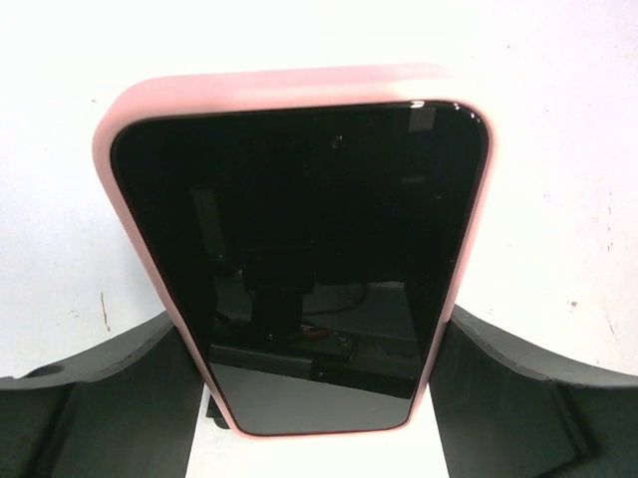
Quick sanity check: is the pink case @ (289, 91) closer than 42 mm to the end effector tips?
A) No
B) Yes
A)

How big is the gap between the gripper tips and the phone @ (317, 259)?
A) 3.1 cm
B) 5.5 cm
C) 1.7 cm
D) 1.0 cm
B)

